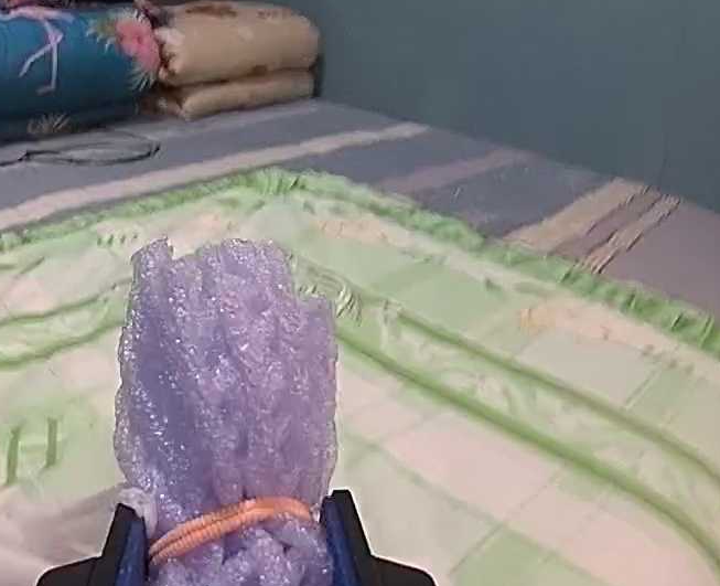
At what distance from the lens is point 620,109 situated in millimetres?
1627

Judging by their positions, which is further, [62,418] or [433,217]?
[433,217]

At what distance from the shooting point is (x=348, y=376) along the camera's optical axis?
629mm

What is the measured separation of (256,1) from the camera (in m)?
2.399

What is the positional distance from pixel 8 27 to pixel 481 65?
1.275 meters

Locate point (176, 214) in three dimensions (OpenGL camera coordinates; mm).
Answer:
(-271, 119, -984)

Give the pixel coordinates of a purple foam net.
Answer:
[224, 492]

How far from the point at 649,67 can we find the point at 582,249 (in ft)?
2.423

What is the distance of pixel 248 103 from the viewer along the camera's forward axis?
79.25 inches

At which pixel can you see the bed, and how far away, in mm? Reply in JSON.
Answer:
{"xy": [570, 394], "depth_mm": 604}

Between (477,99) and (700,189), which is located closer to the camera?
(700,189)

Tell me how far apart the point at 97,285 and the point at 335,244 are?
12.75 inches

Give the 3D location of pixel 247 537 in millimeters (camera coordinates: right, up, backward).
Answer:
(-17, -38, -100)

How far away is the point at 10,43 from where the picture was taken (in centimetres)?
136.2

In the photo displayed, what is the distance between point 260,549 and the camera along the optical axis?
0.099m

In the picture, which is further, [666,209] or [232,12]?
[232,12]

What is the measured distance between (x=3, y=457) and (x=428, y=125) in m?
1.788

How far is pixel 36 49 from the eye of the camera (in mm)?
1410

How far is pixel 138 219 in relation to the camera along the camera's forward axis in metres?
0.950
